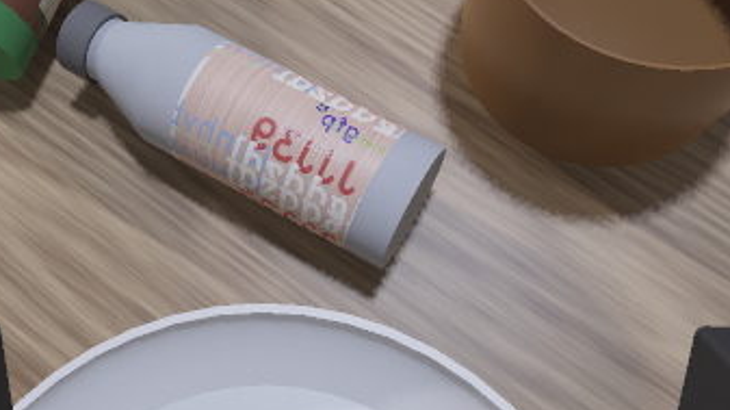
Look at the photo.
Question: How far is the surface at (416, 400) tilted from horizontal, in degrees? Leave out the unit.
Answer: 31

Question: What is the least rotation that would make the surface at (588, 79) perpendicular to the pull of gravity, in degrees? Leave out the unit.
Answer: 89

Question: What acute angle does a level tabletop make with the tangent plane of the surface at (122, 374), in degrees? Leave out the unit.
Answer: 40

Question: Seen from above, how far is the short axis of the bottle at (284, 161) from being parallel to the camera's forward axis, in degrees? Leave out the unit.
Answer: 29

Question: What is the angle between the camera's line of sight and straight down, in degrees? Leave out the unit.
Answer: 19

